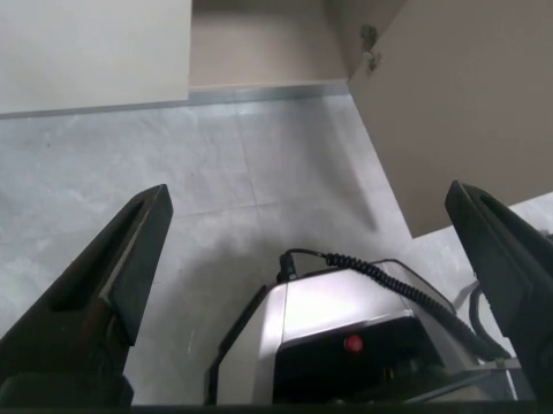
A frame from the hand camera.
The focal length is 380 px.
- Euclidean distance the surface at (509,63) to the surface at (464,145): 14.9 cm
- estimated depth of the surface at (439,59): 64.8 cm
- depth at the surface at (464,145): 64.6 cm
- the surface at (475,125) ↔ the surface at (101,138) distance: 75.2 cm
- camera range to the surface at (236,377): 56.8 cm
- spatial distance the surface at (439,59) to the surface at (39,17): 61.8 cm
